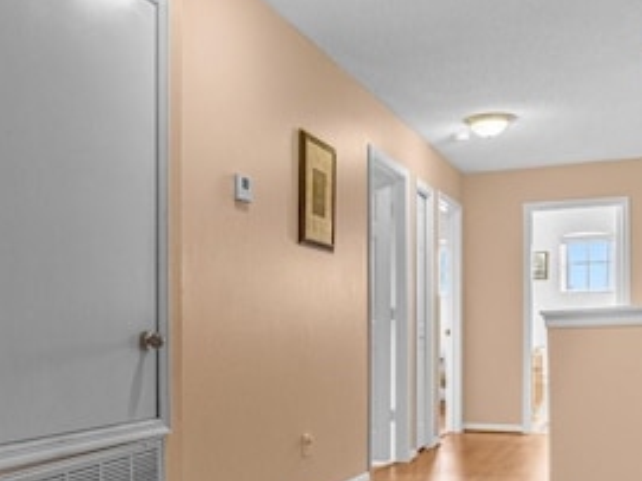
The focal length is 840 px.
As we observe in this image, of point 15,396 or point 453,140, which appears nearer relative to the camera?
point 15,396

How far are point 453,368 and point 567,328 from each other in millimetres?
4446

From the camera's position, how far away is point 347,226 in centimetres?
497

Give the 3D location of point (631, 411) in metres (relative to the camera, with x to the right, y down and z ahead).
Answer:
(1.23, 0.69, 3.43)

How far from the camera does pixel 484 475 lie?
5533 mm

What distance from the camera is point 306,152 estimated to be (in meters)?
4.36

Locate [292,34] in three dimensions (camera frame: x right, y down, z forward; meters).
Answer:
(-0.16, -1.03, 4.40)

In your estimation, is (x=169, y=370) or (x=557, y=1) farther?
(x=557, y=1)

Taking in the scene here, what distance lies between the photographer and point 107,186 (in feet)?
8.47

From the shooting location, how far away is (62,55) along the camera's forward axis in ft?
7.93

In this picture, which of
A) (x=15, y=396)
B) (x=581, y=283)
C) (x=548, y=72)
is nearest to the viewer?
(x=15, y=396)

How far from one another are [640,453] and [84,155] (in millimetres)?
2413

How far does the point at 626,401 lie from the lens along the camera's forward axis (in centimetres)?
345

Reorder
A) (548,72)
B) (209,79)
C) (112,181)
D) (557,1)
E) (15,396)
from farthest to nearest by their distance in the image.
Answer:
(548,72) > (557,1) > (209,79) > (112,181) > (15,396)

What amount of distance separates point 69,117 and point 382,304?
3840 millimetres

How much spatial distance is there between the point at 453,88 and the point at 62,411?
390 cm

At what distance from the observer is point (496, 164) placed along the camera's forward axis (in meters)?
8.10

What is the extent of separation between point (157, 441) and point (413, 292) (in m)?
3.79

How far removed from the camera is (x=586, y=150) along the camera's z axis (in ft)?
24.9

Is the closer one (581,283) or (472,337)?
(472,337)

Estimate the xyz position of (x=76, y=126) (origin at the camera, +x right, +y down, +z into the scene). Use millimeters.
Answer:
(-716, -329, 2455)

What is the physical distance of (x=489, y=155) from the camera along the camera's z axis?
302 inches

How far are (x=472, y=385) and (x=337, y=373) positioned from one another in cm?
377
